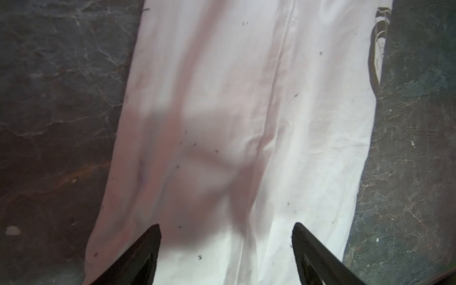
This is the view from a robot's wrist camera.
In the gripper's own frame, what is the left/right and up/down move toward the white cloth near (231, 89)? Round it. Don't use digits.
One centimetre to the right, seven centimetres up.
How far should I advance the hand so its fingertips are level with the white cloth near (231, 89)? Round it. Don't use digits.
Six centimetres.
